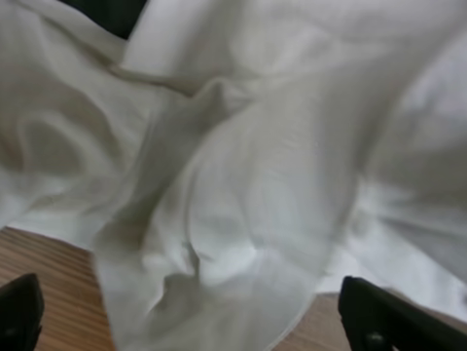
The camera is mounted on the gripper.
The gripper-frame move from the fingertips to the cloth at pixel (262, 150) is 32 mm right, 17 mm up and 76 mm forward.
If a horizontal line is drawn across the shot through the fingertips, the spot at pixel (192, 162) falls above it.
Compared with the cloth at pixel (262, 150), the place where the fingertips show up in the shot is lower.
